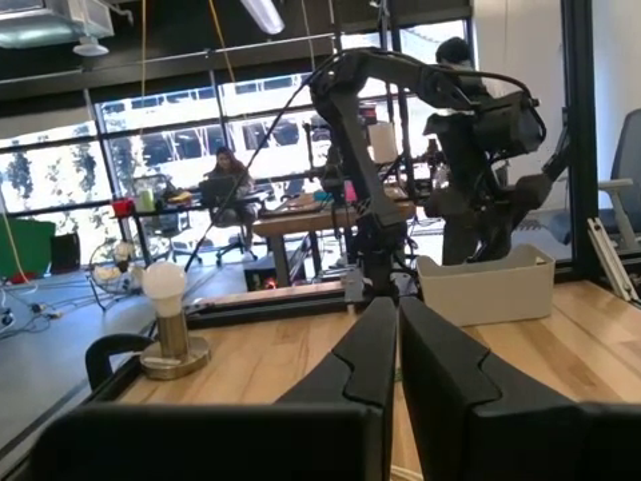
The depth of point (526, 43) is 3480 mm.
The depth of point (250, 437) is 36 mm.
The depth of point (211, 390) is 561 mm.
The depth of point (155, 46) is 4351 mm.
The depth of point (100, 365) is 683 mm.
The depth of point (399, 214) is 747 mm.
